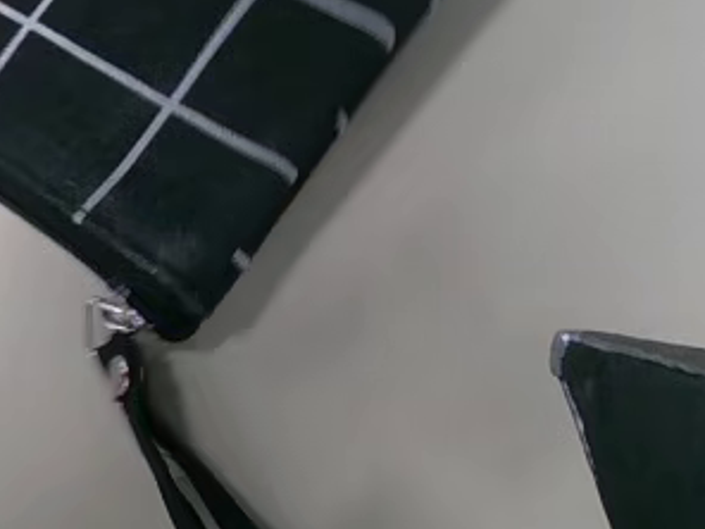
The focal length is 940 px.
**How far is the surface at (170, 196) from me, looking through this camera? Use centimeters.**
Depth: 18.4 cm.

**How far is the surface at (246, 144) to the surface at (556, 146)? Use centimeters.**
Somewhere around 6.2 cm.

**Checking: how far is the surface at (32, 279) from the surface at (508, 44)? Use centimeters.**
Around 11.6 cm.

**How far is the surface at (229, 246) located from the surface at (170, 196)? Use centimeters.**
That's roughly 1.7 cm.

**The surface at (172, 465): more than 9.4 cm from the lens or not?**
Yes.

**What's the camera depth reading for the surface at (246, 144)? Use centimeters.**
The camera is 18.8 cm from the surface at (246, 144).

